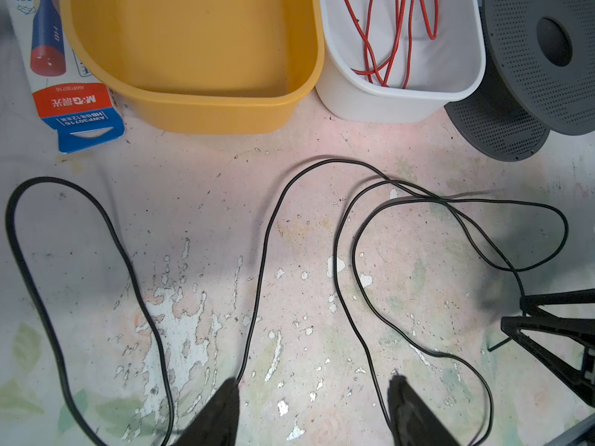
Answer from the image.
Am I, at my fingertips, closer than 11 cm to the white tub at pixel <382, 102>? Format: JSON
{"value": false}
